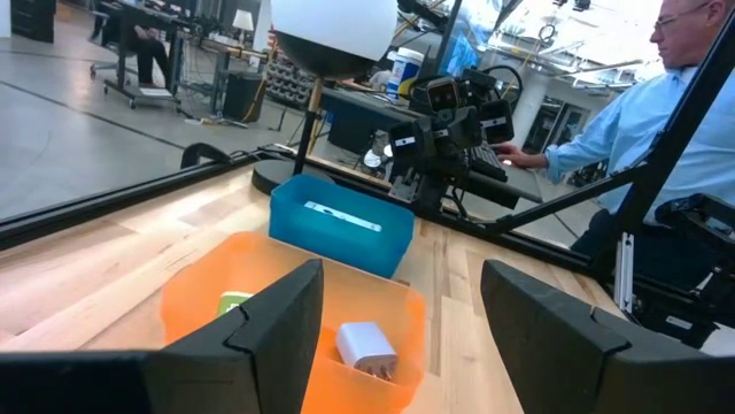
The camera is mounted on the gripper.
Give the pixel coordinates of the orange bin.
=> (196, 292)
From the camera, how far is the white plug?
=> Approximately 11.8 inches.
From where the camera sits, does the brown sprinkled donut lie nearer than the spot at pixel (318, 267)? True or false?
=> I don't see a brown sprinkled donut.
